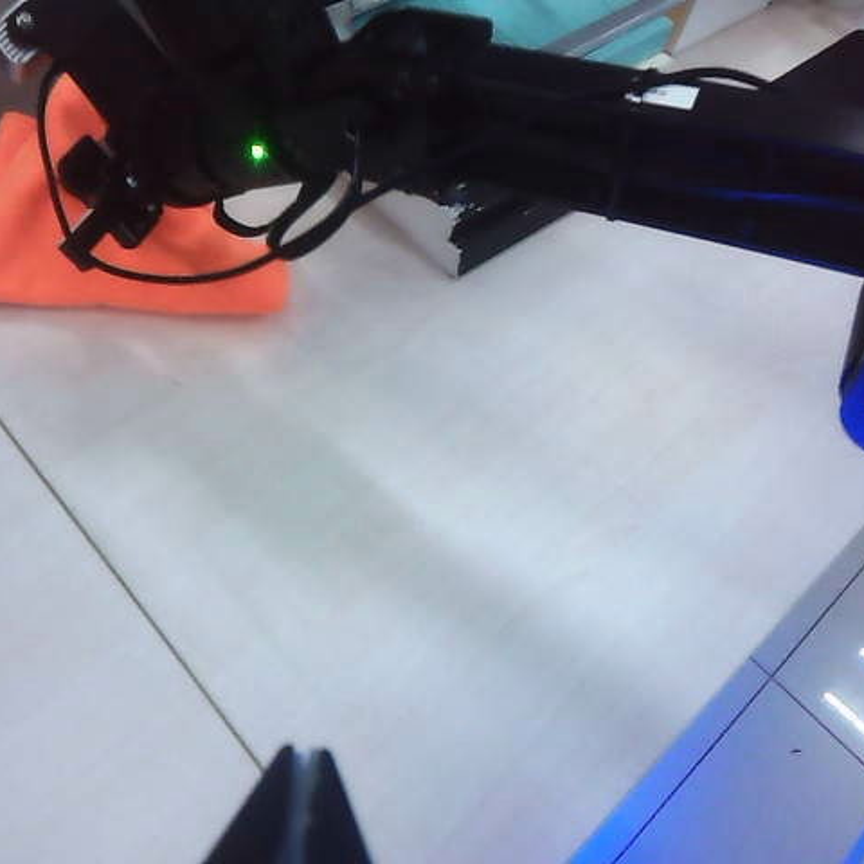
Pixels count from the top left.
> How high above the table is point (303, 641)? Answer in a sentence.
It's 0.0 centimeters up.
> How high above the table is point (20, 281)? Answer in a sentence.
Its height is 3.5 centimeters.
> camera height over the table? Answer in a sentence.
It's 45.4 centimeters up.
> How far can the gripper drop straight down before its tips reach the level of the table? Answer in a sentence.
The drop is 35.3 centimeters.
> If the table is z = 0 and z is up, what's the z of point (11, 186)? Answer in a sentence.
It's 7.1 centimeters up.
